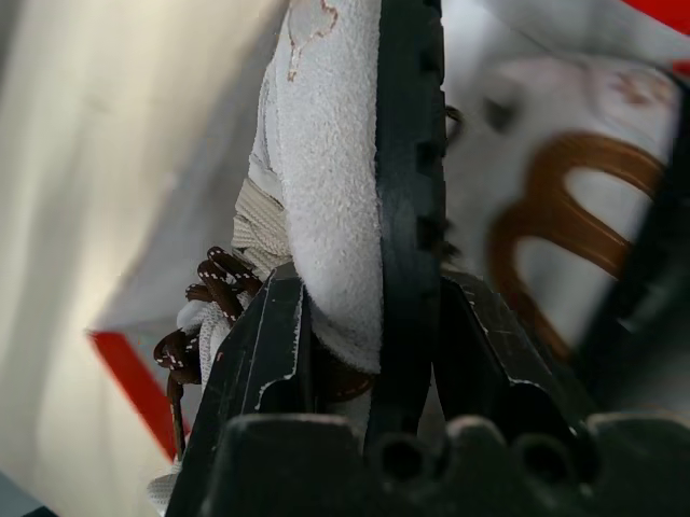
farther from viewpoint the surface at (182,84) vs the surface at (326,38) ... The surface at (182,84)
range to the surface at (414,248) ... 2.6 inches
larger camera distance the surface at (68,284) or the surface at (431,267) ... The surface at (68,284)
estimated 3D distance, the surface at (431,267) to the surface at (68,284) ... 11.1 inches
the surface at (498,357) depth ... 2.5 inches
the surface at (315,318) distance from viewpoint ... 2.9 inches
